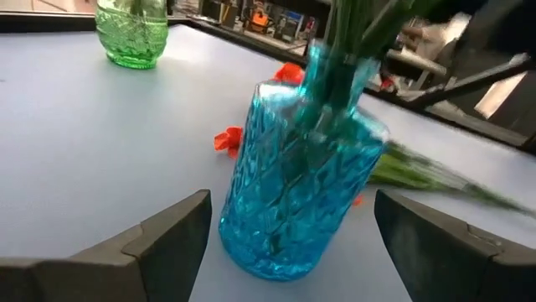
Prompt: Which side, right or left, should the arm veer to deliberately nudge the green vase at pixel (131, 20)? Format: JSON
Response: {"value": "left"}

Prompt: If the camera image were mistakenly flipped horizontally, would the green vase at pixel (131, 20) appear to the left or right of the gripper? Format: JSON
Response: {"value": "right"}

